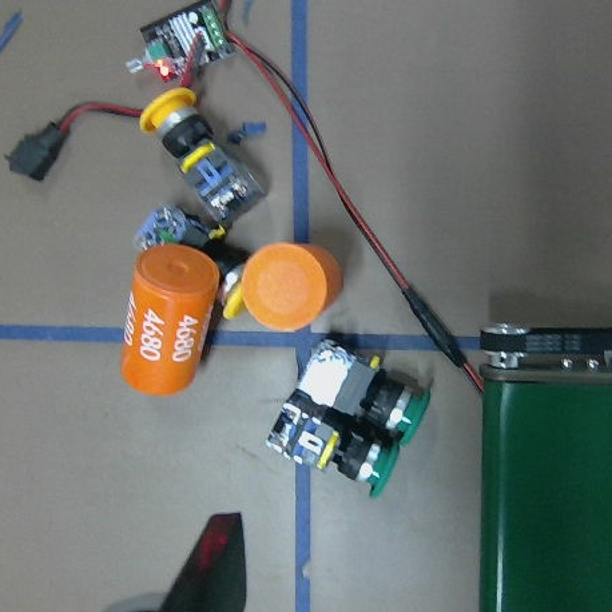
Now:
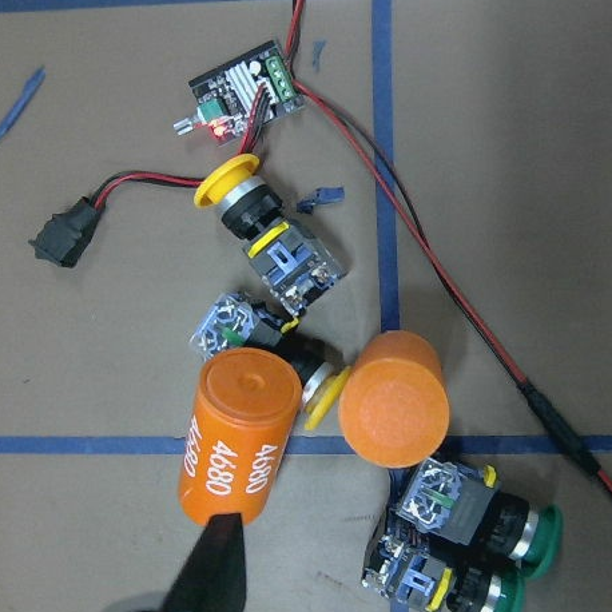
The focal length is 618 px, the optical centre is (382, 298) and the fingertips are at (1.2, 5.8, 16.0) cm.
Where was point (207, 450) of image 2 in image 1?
[141, 319]
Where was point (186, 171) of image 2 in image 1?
[136, 104]
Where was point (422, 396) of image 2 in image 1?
[306, 274]
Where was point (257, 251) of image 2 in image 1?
[188, 166]
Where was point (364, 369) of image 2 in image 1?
[261, 253]
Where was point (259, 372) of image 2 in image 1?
[186, 261]
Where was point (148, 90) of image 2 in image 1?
[107, 34]
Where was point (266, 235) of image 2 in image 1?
[195, 152]
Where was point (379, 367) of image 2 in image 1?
[273, 251]
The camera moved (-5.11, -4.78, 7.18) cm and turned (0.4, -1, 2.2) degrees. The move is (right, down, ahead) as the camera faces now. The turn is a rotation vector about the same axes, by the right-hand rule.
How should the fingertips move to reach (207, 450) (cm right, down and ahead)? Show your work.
In image 1: (141, 319)
Lens distortion: small
With the camera's turn undone = (141, 319) rotated by (-0.4, 1, -2.2) degrees = (154, 332)
Shift in y = 332 - 450 = -118 px
Pixels from centre = 332 - 298 = 34 px
Depth = (focal length * move down - pixels from centre * move ahead) / shift = (618 * (-4.78) - 34 * 7.18) / (-118) = (-2954.04 - 244.12) / (-118) = -3198.16 / (-118) = 27.1 cm
Right of the camera = (x - centre x) * depth / focal length = (207 - 382) * 27.1 / 618 = -7.7 cm
Down from the camera = (y - centre y) * depth / focal length = (450 - 298) * 27.1 / 618 = 6.7 cm
From the fingertips = (right, down, depth) - fingertips = (-7.7, 6.7, 27.1) - (1.2, 5.8, 16.0) = (-8.9, 0.9, 11.1) cm
Between the fingers? no
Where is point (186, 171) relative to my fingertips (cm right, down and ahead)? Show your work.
In image 1: (136, 104)
Lens distortion: small
With the camera's turn undone = (136, 104) rotated by (-0.4, 1, -2.2) degrees = (142, 119)
Shift in y = 119 - 171 = -52 px
Pixels from centre = 119 - 298 = -179 px
Depth = (focal length * move down - pixels from centre * move ahead) / shift = (618 * (-4.78) - (-179) * 7.18) / (-52) = (-2954.04 - (-1285.22)) / (-52) = -1668.82 / (-52) = 32.1 cm
Right of the camera = (x - centre x) * depth / focal length = (186 - 382) * 32.1 / 618 = -10.2 cm
Down from the camera = (y - centre y) * depth / focal length = (171 - 298) * 32.1 / 618 = -6.6 cm
From the fingertips = (right, down, depth) - fingertips = (-10.2, -6.6, 32.1) - (1.2, 5.8, 16.0) = (-11.4, -12.4, 16.1) cm
Between the fingers? no
